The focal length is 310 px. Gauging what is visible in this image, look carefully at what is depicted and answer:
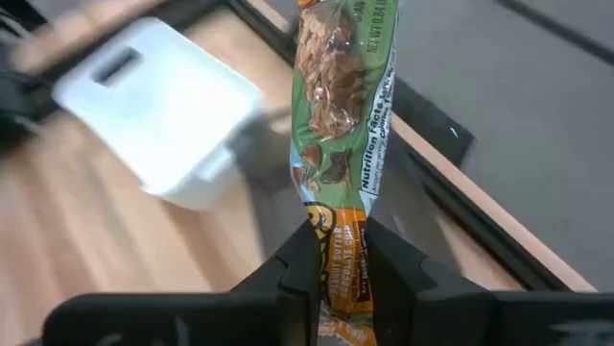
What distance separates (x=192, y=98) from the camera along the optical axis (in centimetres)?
31.7

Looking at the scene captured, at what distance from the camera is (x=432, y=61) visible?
1.31 m

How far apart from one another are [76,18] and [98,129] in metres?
0.29

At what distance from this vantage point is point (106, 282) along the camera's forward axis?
318mm

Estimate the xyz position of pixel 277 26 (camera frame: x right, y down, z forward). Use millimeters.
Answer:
(-41, -197, 412)

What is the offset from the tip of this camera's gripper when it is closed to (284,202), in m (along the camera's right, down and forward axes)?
(-0.035, 0.009, 0.212)

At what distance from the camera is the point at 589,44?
1.29m

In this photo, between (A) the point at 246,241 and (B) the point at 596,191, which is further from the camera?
(B) the point at 596,191

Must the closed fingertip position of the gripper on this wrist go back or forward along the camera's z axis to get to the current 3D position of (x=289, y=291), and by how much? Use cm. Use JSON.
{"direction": "back", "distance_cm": 5.1}

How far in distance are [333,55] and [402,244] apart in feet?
0.19

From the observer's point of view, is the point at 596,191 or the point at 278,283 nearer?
the point at 278,283

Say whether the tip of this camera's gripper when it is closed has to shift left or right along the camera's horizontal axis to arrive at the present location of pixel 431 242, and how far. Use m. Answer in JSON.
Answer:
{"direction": "right", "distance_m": 0.103}

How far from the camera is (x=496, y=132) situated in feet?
3.91

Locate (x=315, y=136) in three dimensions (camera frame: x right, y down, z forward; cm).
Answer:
(0.2, -1.2, 9.6)

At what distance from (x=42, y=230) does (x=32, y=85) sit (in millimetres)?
209

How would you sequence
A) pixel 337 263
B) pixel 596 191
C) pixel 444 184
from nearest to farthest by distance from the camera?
pixel 337 263 < pixel 444 184 < pixel 596 191

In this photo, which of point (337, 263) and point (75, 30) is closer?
point (337, 263)

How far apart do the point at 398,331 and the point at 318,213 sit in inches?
1.47

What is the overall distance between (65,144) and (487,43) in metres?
1.54

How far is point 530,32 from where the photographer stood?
1345 mm

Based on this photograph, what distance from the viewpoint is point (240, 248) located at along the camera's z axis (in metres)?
0.32

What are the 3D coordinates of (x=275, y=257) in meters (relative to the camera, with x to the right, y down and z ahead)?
(-0.008, 0.019, 0.074)

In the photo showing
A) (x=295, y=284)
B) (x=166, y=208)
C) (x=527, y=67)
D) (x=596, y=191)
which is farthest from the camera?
(x=527, y=67)

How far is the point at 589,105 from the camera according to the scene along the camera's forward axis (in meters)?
1.18

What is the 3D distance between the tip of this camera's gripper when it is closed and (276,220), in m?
0.21

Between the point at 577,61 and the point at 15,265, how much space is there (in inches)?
70.09

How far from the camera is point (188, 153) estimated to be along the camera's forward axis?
28.2cm
